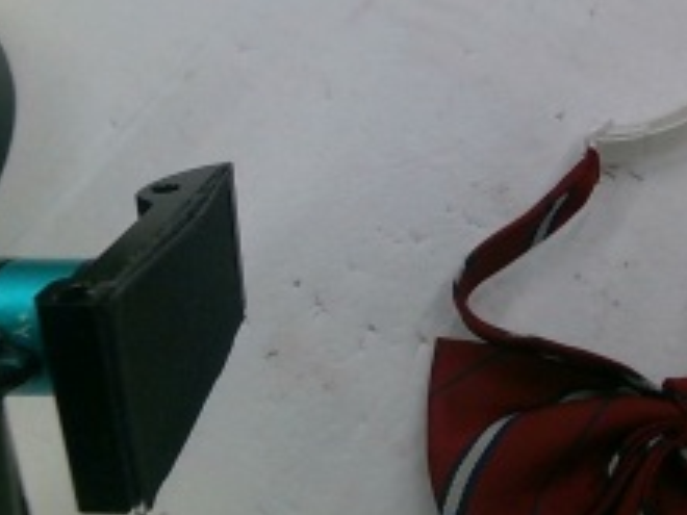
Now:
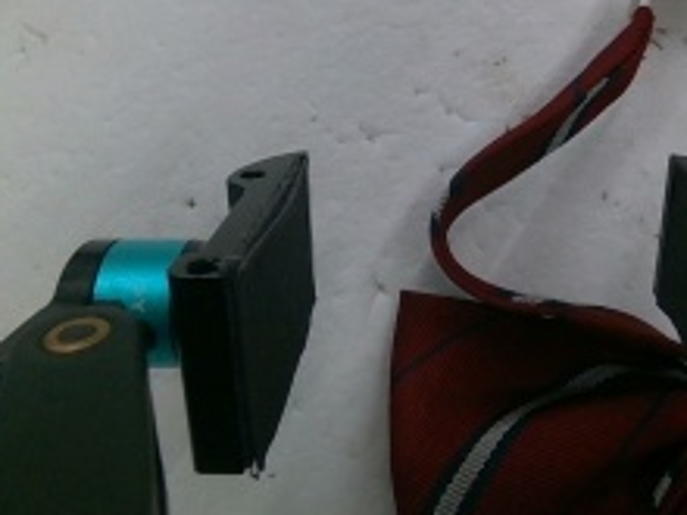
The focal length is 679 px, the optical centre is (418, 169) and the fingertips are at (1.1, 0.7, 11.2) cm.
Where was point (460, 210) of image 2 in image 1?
[475, 284]
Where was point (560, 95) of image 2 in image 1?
[538, 204]
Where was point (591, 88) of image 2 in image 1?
[557, 199]
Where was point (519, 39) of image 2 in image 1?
[516, 174]
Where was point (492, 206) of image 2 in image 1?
[500, 285]
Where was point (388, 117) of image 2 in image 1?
[428, 226]
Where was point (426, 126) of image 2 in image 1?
[454, 232]
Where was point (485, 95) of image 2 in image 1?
[494, 211]
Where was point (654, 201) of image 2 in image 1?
[613, 279]
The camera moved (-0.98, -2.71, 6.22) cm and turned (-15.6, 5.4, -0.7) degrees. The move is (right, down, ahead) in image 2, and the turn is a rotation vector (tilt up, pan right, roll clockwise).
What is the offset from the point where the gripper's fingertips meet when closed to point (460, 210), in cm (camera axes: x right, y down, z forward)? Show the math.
Match in image 1: (475, 284)
Lens distortion: small
With the camera's turn undone = (475, 284) rotated by (15.6, -5.4, 0.7) degrees = (410, 98)
Disparity in y = 98 - 210 = -112 px
Pixels from centre = 98 - 169 = -71 px
Depth = (focal length * move down - pixels from centre * move ahead) / disparity = (679 * (-2.71) - (-71) * 6.22) / (-112) = (-1840.09 - (-441.62)) / (-112) = -1398.47 / (-112) = 12.5 cm
Right of the camera = (x - centre x) * depth / focal length = (460 - 418) * 12.5 / 679 = 0.8 cm
Down from the camera = (y - centre y) * depth / focal length = (210 - 169) * 12.5 / 679 = 0.8 cm
Offset = (right, down, depth) - fingertips = (0.8, 0.8, 12.5) - (1.1, 0.7, 11.2) = (-0.3, 0.1, 1.3) cm
Would the fingertips close on that exact spot? maybe
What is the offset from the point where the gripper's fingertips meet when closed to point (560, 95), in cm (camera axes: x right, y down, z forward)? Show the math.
Match in image 1: (538, 204)
Lens distortion: small
With the camera's turn undone = (538, 204) rotated by (15.6, -5.4, 0.7) degrees = (475, 18)
Disparity in x = 475 - 560 = -85 px
Pixels from centre = 475 - 418 = 57 px
Depth = (focal length * move right - pixels from centre * move ahead) / disparity = (679 * (-0.98) - 57 * 6.22) / (-85) = (-665.42 - 354.54) / (-85) = -1019.96 / (-85) = 12.0 cm
Right of the camera = (x - centre x) * depth / focal length = (560 - 418) * 12.0 / 679 = 2.5 cm
Down from the camera = (y - centre y) * depth / focal length = (95 - 169) * 12.0 / 679 = -1.3 cm
Offset = (right, down, depth) - fingertips = (2.5, -1.3, 12.0) - (1.1, 0.7, 11.2) = (1.4, -2.0, 0.8) cm
Would the fingertips close on that exact spot? maybe
